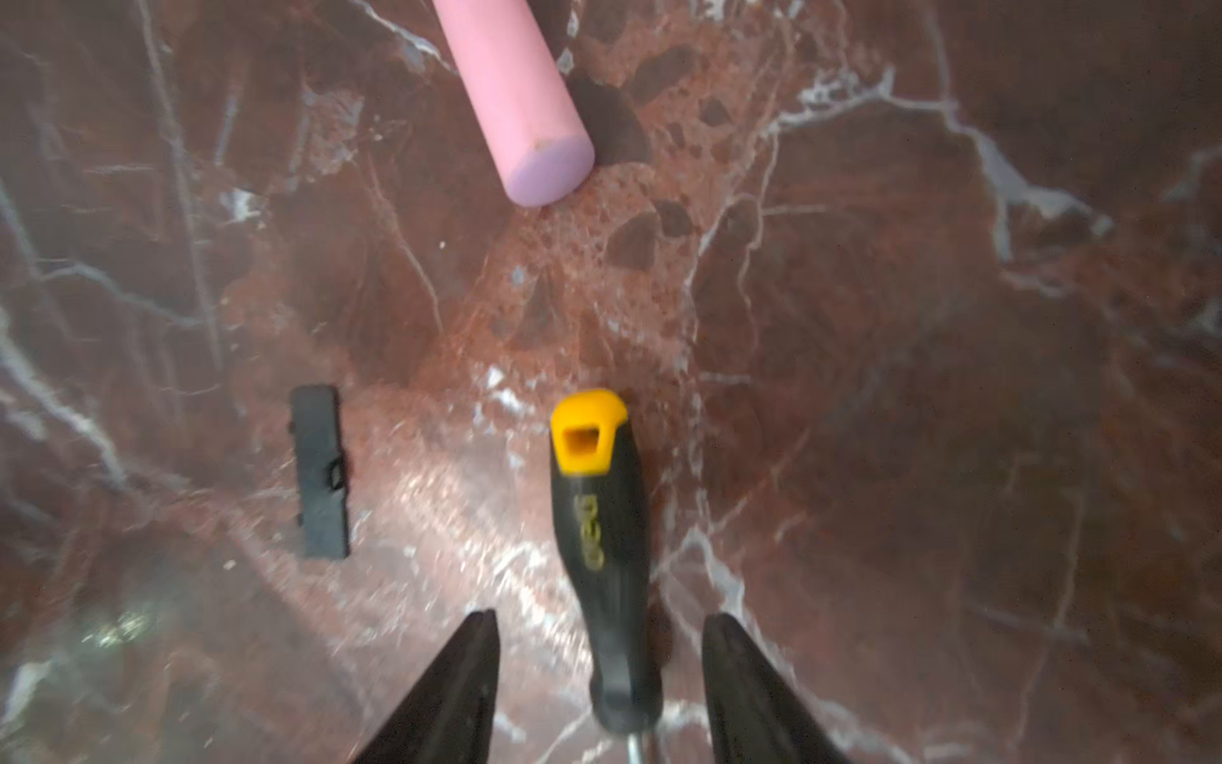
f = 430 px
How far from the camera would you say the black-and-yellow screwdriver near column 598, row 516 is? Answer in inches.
4.2
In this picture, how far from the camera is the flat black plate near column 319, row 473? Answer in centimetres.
15.1
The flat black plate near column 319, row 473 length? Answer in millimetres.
58
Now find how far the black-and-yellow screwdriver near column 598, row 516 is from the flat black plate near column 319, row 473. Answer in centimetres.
10.7
